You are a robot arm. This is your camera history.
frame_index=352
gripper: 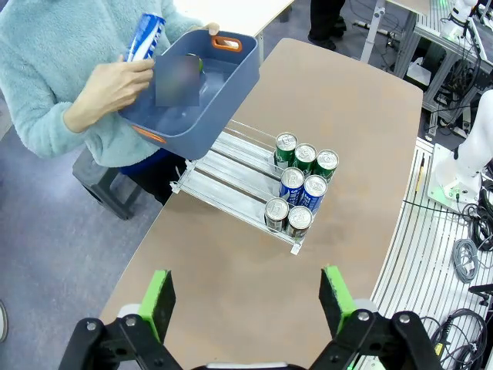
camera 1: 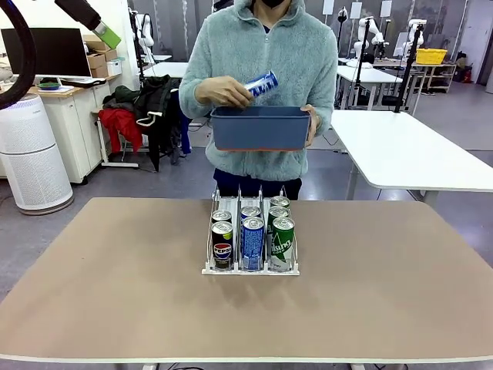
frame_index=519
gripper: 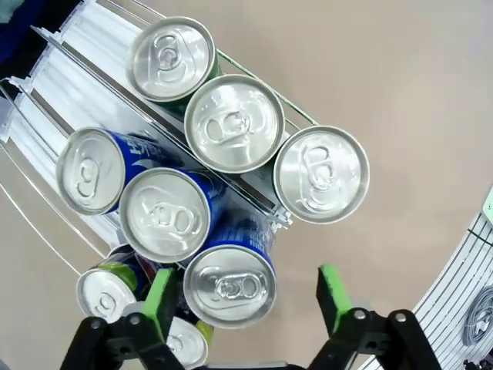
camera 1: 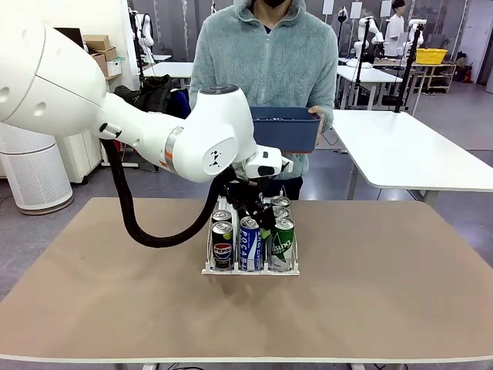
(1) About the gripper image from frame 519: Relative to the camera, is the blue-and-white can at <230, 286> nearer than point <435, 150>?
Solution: Yes
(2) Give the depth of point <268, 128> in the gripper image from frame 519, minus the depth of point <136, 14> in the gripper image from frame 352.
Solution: -0.366 metres
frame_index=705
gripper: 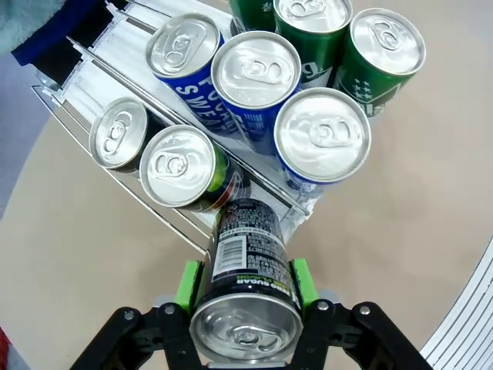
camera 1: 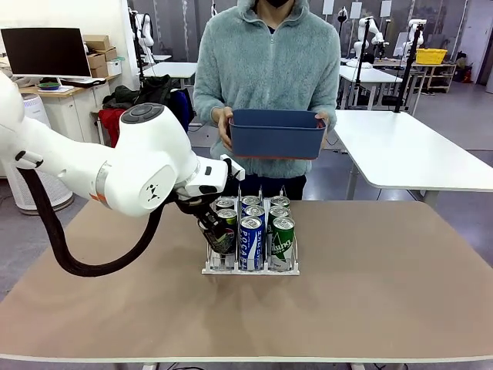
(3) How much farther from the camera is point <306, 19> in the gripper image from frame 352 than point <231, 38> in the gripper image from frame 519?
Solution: 2.165 metres
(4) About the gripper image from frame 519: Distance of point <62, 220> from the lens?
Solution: ~0.289 metres
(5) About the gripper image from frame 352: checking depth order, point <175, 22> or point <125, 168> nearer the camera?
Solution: Point <175, 22>
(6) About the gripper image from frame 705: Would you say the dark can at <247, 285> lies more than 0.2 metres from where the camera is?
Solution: No
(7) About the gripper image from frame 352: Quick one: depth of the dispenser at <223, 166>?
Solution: ~0.774 metres
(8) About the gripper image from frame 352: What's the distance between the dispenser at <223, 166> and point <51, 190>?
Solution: ~1.819 metres
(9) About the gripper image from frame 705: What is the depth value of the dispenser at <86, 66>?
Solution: ~0.327 metres
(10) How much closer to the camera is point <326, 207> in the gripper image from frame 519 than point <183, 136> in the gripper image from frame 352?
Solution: 0.317 metres
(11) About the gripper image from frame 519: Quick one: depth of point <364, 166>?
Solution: ~0.142 metres
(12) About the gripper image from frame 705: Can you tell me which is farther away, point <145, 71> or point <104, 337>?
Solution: Point <145, 71>
